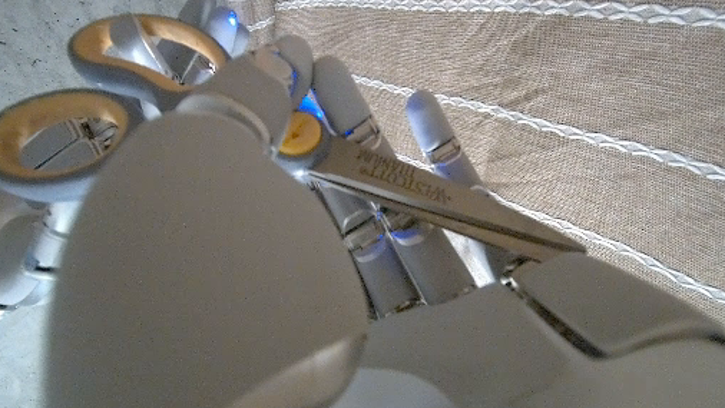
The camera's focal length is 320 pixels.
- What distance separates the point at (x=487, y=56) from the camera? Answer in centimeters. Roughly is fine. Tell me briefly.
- Depth: 41 cm.
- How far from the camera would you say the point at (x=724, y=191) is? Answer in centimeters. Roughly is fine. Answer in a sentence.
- The camera is 29 cm from the point at (x=724, y=191).
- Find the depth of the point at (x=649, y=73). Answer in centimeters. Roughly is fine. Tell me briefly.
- Close to 30 cm.
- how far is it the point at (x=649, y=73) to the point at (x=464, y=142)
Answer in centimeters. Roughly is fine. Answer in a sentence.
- My estimate is 21 cm.
